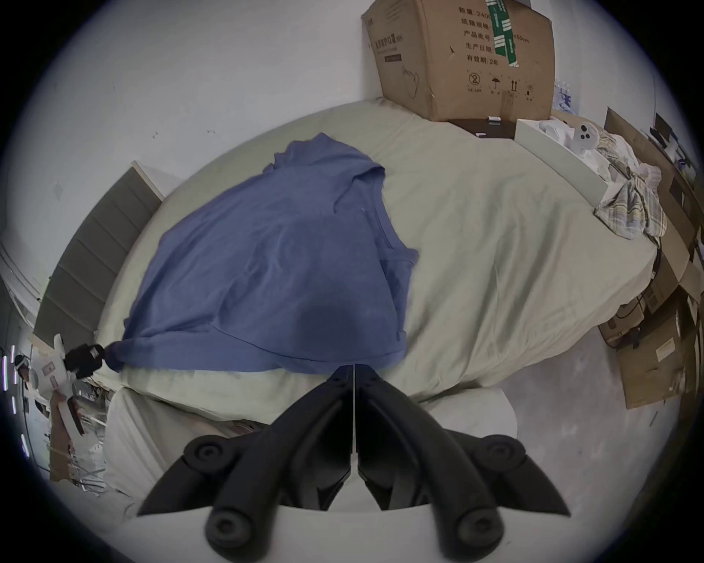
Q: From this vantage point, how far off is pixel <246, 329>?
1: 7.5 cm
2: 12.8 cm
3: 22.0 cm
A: 3
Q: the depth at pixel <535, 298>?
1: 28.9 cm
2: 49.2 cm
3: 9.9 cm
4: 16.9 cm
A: 4
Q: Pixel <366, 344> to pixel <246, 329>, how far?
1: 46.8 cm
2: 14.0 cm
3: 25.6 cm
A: 2
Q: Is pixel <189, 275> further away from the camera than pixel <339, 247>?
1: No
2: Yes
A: 2
